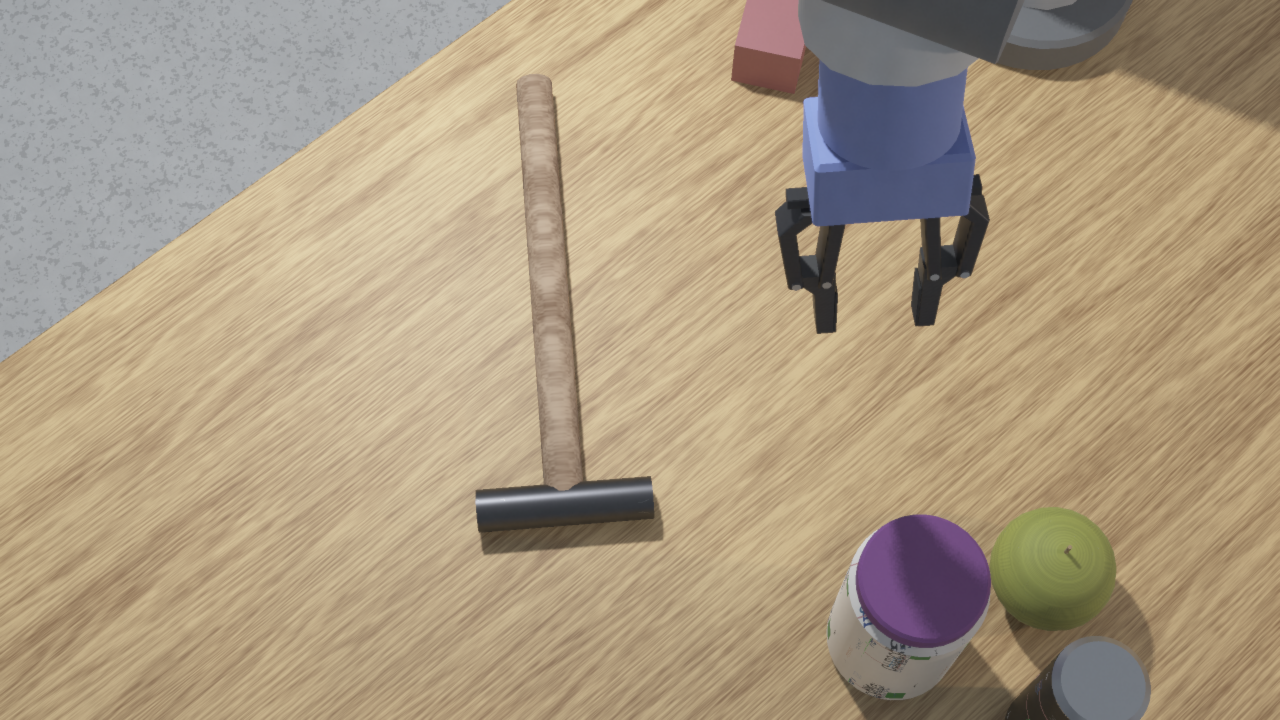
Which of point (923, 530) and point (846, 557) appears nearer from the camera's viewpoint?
point (923, 530)

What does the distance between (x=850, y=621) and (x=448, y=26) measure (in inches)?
48.02

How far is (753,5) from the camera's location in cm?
119.8

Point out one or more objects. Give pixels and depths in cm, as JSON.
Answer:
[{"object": "hammer", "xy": [553, 356], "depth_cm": 111.2}]

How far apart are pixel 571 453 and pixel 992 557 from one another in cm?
26.7

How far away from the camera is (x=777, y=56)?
1.185 metres

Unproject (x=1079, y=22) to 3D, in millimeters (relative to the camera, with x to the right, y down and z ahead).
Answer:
(306, -235, 1206)

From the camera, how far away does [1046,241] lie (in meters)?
1.177

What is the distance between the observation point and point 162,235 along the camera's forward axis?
1.902m

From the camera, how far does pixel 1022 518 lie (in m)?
1.045

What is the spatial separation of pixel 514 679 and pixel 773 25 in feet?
1.565

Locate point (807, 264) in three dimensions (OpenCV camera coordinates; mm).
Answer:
(83, -48, 862)

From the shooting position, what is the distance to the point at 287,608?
107.1cm

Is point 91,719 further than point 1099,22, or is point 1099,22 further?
point 1099,22

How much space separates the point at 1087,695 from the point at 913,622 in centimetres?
9.8

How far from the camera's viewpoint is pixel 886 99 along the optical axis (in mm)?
733

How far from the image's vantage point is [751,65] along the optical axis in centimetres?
120.2

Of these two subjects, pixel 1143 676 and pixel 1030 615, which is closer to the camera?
pixel 1143 676
